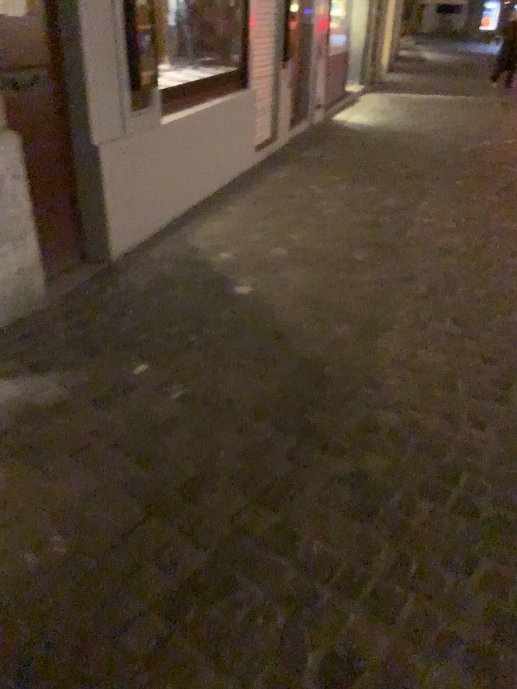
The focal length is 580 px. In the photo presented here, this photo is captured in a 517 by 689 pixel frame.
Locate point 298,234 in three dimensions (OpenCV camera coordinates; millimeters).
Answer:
(275, -683, 3832)

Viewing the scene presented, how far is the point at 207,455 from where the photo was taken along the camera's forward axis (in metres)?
1.90

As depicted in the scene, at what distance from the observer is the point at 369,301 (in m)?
3.00

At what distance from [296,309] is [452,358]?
2.53ft

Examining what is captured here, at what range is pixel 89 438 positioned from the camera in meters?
1.93

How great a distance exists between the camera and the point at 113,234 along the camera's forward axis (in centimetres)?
326

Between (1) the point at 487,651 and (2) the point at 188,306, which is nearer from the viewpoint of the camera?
(1) the point at 487,651

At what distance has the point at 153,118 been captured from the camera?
3.38 m

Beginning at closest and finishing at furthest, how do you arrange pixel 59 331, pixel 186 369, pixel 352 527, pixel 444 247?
pixel 352 527, pixel 186 369, pixel 59 331, pixel 444 247

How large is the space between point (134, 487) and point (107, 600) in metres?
0.38

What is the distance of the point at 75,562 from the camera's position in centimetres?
151

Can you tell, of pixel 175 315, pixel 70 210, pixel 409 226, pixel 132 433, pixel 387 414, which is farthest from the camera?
pixel 409 226

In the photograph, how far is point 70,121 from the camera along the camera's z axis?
2881 mm

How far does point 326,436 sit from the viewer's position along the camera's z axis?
6.64 feet

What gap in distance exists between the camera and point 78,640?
1.33 metres

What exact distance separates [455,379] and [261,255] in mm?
1484

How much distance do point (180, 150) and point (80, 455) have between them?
2.55 m

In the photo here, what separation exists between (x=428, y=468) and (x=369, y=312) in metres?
1.14

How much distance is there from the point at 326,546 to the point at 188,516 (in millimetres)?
399

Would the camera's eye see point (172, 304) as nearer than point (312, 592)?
No

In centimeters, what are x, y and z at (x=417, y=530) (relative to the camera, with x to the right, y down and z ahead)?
(46, 56, 166)

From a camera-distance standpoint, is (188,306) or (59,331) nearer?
(59,331)

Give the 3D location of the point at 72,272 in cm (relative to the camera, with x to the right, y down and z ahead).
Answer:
(-98, -34, 305)
